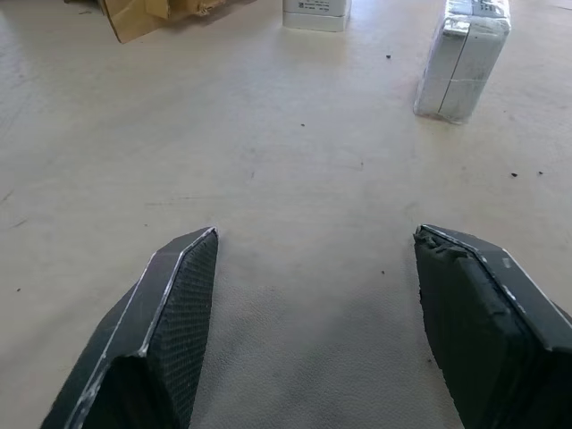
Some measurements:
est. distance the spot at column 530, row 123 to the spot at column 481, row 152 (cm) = 3.7
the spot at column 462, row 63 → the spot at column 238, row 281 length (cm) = 12.1
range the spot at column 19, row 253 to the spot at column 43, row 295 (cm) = 2.0
